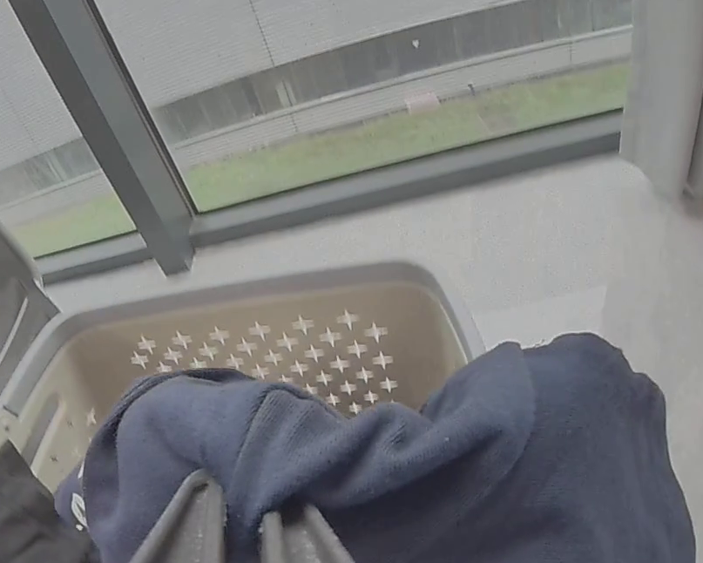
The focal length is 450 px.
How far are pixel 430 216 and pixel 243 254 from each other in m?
0.414

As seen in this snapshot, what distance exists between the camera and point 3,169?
887 millimetres

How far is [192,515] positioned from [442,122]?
3.309 feet

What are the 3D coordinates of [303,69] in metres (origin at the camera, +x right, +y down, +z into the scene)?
(-0.083, -0.427, 0.854)

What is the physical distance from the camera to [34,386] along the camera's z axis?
343 mm

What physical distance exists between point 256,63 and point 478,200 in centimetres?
53.5

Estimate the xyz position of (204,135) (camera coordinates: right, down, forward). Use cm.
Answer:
(-31.6, -32.2, 92.4)

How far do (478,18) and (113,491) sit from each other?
38.28 inches

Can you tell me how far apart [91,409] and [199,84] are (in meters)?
0.700

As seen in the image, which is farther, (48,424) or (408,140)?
(408,140)

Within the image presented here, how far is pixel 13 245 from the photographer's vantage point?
0.588m

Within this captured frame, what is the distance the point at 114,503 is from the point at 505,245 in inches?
32.55

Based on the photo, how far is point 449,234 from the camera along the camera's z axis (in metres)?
0.893

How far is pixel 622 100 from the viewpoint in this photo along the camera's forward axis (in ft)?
3.187

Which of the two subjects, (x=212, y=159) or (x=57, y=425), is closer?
(x=57, y=425)

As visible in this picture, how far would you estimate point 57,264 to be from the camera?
1.070 m

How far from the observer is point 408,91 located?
2.994 ft

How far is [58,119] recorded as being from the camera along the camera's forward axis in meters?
0.810

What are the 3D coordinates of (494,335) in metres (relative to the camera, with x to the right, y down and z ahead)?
(0.219, 0.084, 0.702)

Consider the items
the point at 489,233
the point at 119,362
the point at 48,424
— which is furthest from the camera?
the point at 489,233

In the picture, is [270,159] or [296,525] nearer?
[296,525]

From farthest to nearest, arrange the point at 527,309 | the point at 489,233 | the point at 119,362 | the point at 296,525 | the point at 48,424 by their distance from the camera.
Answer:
the point at 489,233 > the point at 527,309 > the point at 119,362 > the point at 48,424 > the point at 296,525

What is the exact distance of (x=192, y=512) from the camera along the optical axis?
0.066m
